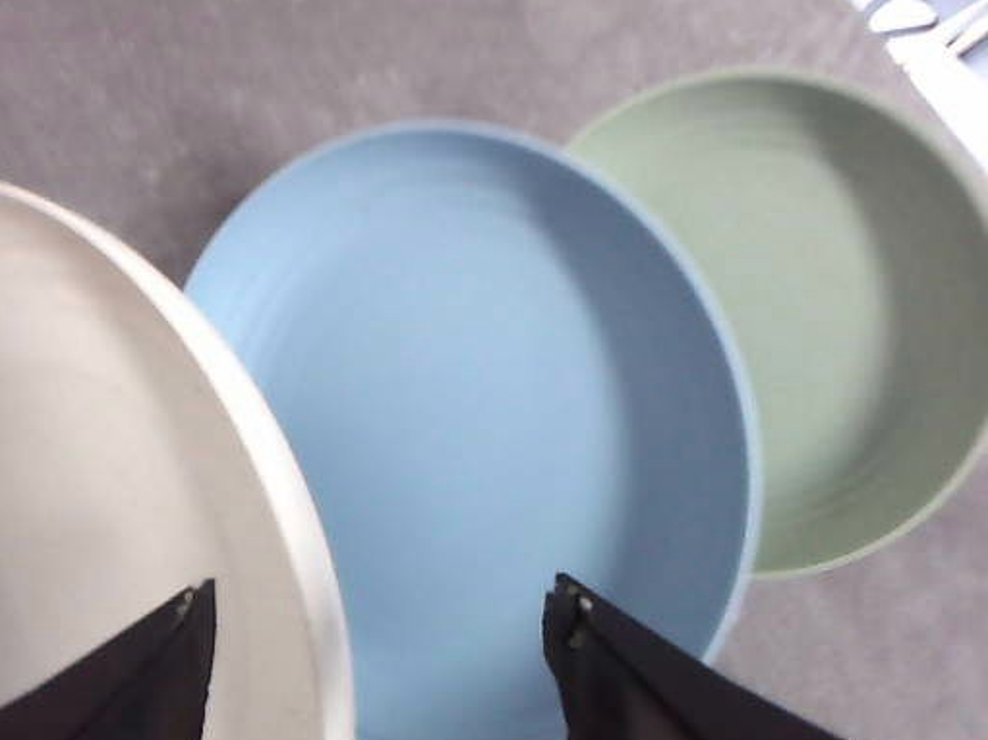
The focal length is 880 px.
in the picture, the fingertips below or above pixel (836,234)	Below.
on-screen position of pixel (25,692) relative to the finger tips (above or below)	Below.
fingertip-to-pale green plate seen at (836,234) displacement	171 millimetres right, 24 millimetres up, 224 millimetres forward.
